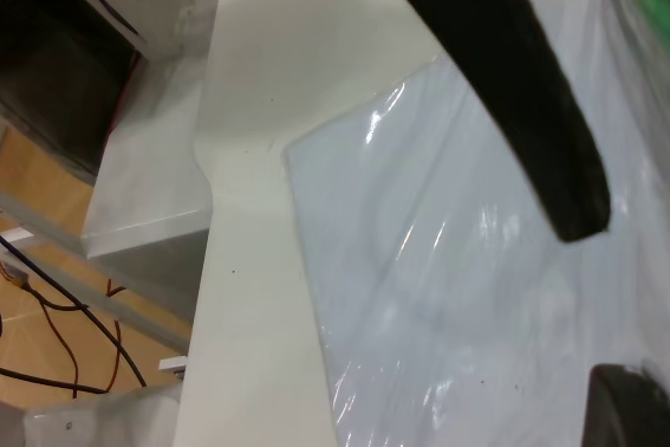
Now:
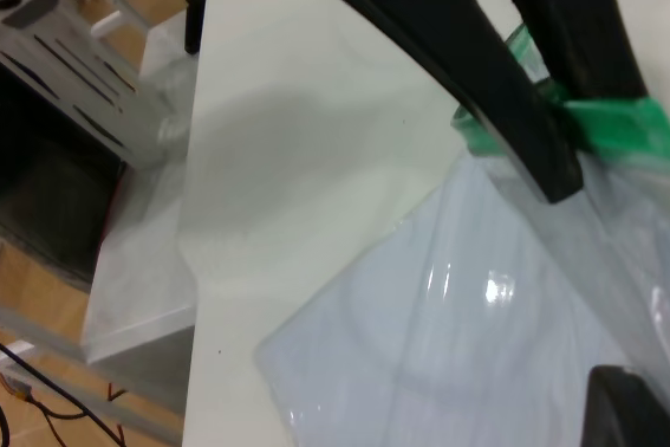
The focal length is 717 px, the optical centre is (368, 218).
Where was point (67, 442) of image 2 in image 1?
[63, 333]
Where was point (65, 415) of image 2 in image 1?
[61, 306]
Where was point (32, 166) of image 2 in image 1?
[40, 46]
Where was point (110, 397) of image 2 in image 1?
[109, 293]
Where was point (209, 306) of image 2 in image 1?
[224, 218]
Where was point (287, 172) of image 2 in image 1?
[321, 77]
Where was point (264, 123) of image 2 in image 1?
[298, 19]
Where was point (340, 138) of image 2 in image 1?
[385, 44]
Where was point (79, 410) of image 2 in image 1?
[72, 304]
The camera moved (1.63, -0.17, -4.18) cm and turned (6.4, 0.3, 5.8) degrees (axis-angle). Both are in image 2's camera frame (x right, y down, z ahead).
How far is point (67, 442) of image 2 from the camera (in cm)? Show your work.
Same point in image 1: (63, 333)
Lens distortion: small
Without the rotation = (63, 333) rotated by (-6.4, -0.3, -5.8) degrees = (68, 449)
Disparity in y = 449 - 442 = 7 px, too small to triangulate
Depth ~ 142.3 cm
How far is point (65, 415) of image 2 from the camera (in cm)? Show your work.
Same point in image 1: (61, 306)
Lens distortion: small
Without the rotation = (61, 306) rotated by (-6.4, -0.3, -5.8) degrees = (64, 421)
Disparity in y = 421 - 415 = 6 px, too small to triangulate
Depth ~ 102.7 cm
